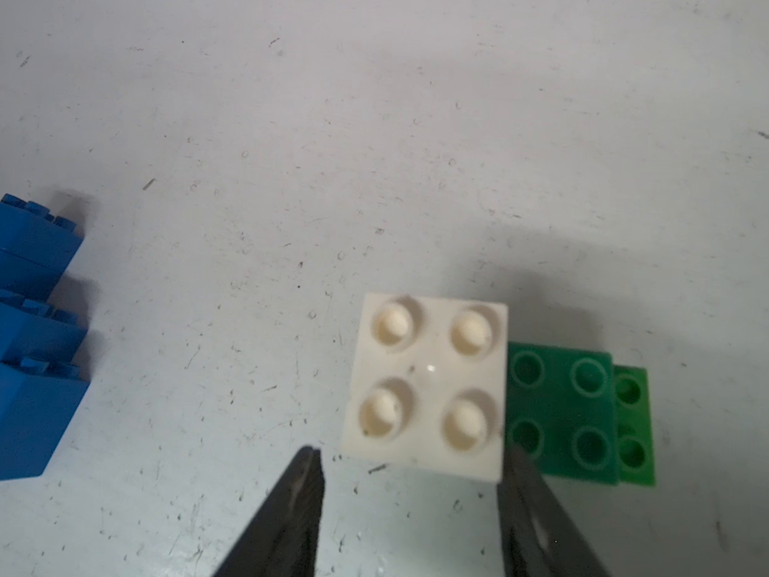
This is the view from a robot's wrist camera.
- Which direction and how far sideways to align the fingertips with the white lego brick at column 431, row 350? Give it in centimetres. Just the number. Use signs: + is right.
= +0.4
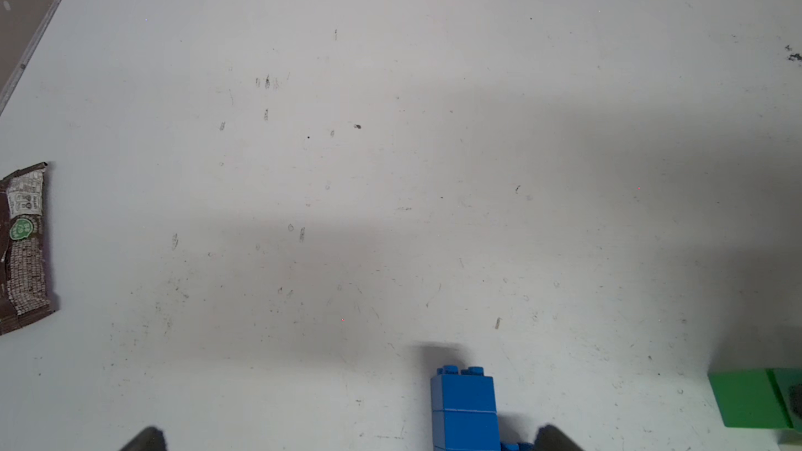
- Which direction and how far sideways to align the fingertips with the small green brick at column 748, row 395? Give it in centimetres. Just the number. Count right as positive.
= +25.0
